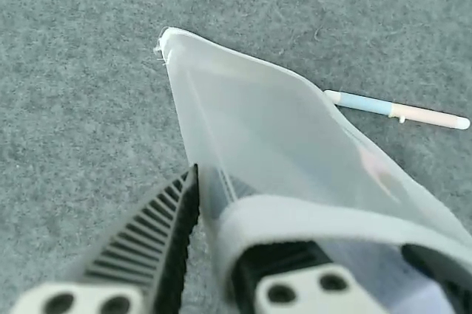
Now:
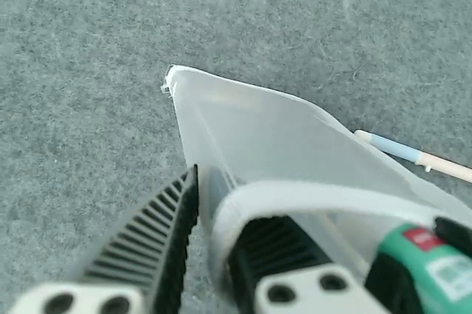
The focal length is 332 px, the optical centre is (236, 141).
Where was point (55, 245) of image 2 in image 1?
[32, 250]
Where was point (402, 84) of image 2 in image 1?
[367, 37]
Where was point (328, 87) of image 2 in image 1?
[289, 51]
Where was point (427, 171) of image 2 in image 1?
[401, 121]
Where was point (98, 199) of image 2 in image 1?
[68, 198]
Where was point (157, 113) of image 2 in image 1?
[115, 103]
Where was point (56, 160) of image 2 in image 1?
[18, 166]
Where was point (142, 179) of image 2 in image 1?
[110, 172]
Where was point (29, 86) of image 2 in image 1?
out of view
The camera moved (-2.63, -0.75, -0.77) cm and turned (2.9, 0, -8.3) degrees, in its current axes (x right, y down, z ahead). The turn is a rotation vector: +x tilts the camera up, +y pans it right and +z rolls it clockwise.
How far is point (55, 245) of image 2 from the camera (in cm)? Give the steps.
In image 1: (32, 250)
Lens distortion: small
Without the rotation = (32, 250) rotated by (-2.9, 0, 8.3) degrees = (14, 238)
Shift in x = 14 − 55 = -41 px
Pixels from centre = 14 − 236 = -222 px
Depth = (focal length × move right − pixels from centre × move ahead) ÷ shift = (332 × (-2.63) − (-222) × (-0.77)) ÷ (-41) = (-873.16 − 170.94) ÷ (-41) = -1044.1 ÷ (-41) = 25.5 cm
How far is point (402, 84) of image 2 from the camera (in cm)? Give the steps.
In image 1: (367, 37)
Lens distortion: small
Without the rotation = (367, 37) rotated by (-2.9, 0, 8.3) degrees = (378, 75)
Shift in x = 378 − 402 = -24 px
Pixels from centre = 378 − 236 = 142 px
Depth = (focal length × move right − pixels from centre × move ahead) ÷ shift = (332 × (-2.63) − 142 × (-0.77)) ÷ (-24) = (-873.16 − (-109.34)) ÷ (-24) = -763.82 ÷ (-24) = 31.8 cm
